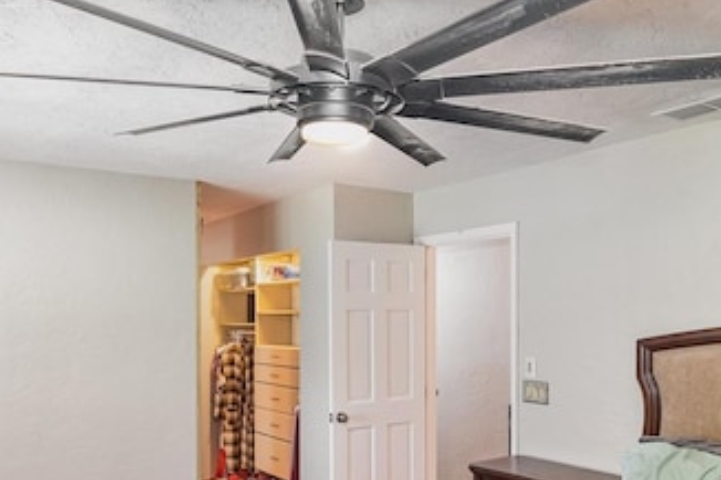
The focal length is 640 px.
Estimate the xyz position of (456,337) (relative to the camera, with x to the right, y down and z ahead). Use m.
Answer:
(0.71, 0.76, 4.99)

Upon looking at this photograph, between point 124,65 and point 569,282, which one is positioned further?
point 569,282

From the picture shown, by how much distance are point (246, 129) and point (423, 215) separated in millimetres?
1888

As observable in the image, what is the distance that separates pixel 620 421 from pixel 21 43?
3184mm

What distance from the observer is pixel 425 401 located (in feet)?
14.5

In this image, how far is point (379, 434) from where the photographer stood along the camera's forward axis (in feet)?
13.6

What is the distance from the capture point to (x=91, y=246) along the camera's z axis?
3.61m

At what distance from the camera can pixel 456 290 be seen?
5.07m

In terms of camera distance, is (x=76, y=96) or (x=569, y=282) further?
(x=569, y=282)

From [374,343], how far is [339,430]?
0.61 metres

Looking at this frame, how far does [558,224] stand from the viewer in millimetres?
3798

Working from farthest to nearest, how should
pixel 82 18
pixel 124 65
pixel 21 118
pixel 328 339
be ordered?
pixel 328 339, pixel 21 118, pixel 124 65, pixel 82 18

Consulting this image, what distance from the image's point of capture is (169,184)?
3941mm

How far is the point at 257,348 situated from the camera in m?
5.70

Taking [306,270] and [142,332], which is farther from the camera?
[306,270]

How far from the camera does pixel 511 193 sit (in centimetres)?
404

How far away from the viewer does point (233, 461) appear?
5825 mm

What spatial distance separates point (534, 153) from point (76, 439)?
3000mm

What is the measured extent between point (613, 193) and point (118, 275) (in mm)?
2769

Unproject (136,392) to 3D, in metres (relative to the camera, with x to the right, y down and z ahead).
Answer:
(-1.36, 0.92, 3.66)

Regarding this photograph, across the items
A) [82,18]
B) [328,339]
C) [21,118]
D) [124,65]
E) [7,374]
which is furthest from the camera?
[328,339]

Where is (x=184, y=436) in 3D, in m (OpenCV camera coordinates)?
(-1.11, 1.24, 3.82)

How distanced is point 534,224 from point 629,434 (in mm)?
1260
